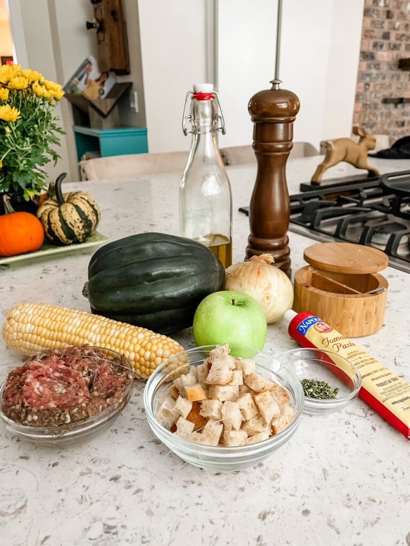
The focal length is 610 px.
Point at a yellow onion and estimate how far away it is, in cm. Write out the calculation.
Pixel: (262, 284)
Endpoints: (234, 264), (291, 307)
Apparent span = √((291 - 234)² + (307 - 264)²) = 71 px
Physical span ≈ 8.2 cm
Depth = focal length × physical span / apparent span = 610 × 8.2 / 71 = 70.5 cm
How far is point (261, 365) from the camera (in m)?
0.589
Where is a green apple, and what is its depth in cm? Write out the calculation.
Pixel: (230, 321)
Endpoints: (195, 314), (266, 329)
Apparent span = √((266 - 195)² + (329 - 314)²) = 73 px
Physical span ≈ 7.3 cm
Depth = focal length × physical span / apparent span = 610 × 7.3 / 73 = 61.0 cm
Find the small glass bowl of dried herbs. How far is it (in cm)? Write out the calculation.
Pixel: (323, 379)
Endpoints: (286, 351), (352, 401)
Apparent span = √((352 - 286)² + (401 - 351)²) = 83 px
Physical span ≈ 8.2 cm
Depth = focal length × physical span / apparent span = 610 × 8.2 / 83 = 60.3 cm
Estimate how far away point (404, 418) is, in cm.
54.4
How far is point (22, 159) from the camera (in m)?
0.875
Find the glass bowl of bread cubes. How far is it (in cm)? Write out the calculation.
Pixel: (223, 406)
Endpoints: (144, 404), (302, 408)
Apparent span = √((302 - 144)² + (408 - 404)²) = 158 px
Physical span ≈ 13.7 cm
Depth = focal length × physical span / apparent span = 610 × 13.7 / 158 = 52.9 cm
